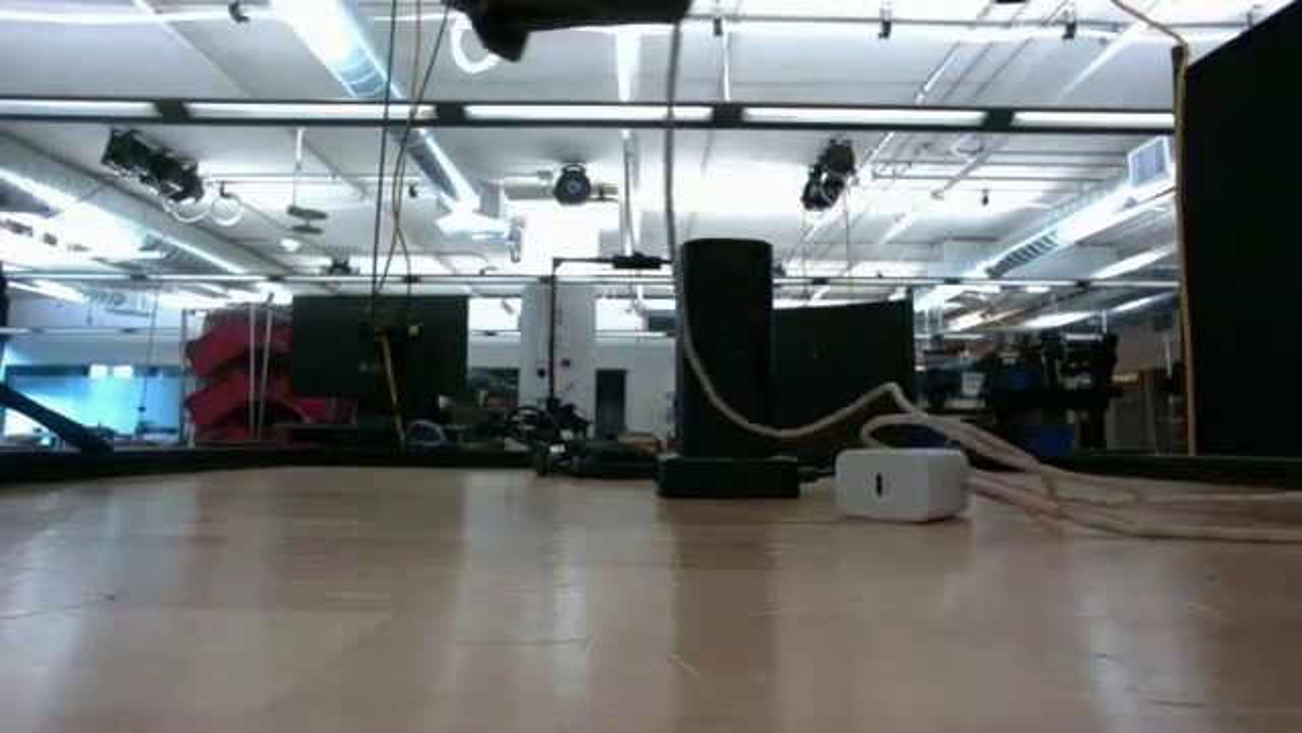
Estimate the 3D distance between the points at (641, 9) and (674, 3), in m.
0.01
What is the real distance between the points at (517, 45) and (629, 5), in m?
0.10
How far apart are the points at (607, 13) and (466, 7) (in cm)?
9.0
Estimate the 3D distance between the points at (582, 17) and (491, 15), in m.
0.09
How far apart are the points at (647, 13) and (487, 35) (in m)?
0.09
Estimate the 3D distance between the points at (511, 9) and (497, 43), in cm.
5.6
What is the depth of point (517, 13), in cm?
27.9
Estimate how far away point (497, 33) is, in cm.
32.4
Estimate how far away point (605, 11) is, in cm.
27.0
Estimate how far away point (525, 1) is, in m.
0.26
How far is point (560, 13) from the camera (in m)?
0.28
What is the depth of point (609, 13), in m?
0.27
